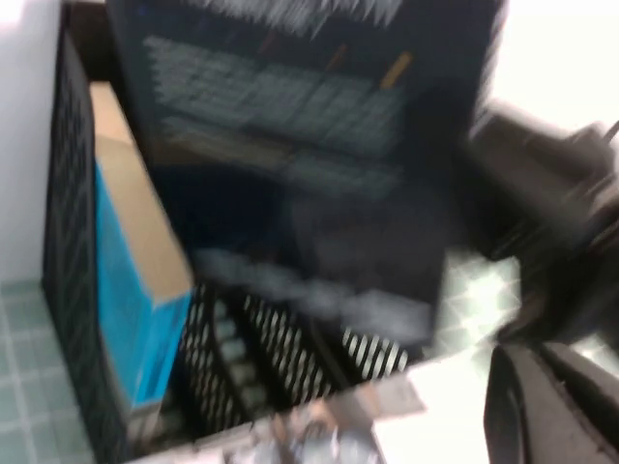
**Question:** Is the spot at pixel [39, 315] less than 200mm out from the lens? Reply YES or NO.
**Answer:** NO.

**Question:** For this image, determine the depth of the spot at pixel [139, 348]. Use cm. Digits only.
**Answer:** 30.7

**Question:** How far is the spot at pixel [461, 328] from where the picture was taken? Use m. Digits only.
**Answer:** 0.653

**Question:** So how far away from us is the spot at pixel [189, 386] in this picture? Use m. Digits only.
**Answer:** 0.479

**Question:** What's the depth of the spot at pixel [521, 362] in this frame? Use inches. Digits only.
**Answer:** 4.1

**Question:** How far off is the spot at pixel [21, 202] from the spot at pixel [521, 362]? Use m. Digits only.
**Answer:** 0.488

